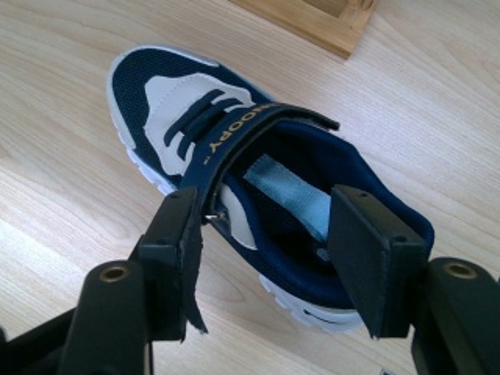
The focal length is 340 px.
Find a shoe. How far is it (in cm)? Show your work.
Position in the image: (238, 144)
Endpoints: (209, 222), (312, 113)
Span in pixels = sqrt((312 - 209)^2 + (222 - 113)^2) = 150 px
Real span: about 6.8 cm
Distance from the camera = focal length * real span / span in pixels = 340 * 6.8 / 150 = 15.4 cm
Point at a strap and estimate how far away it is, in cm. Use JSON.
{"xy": [247, 122], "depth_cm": 14.7}
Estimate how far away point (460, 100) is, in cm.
24.5
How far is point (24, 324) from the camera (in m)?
0.224
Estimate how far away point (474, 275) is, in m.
0.065
